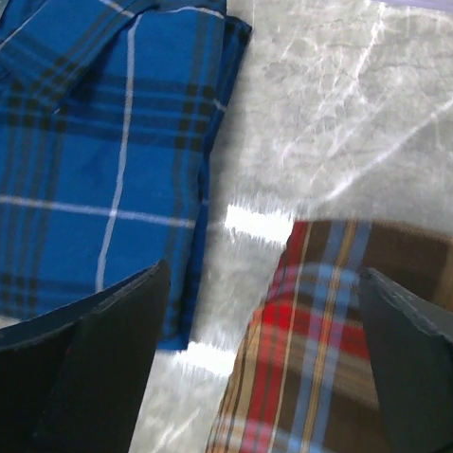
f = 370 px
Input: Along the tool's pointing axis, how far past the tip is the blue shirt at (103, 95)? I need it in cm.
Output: 11.5 cm
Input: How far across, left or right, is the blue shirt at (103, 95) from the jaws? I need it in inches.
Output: left by 3.8 in
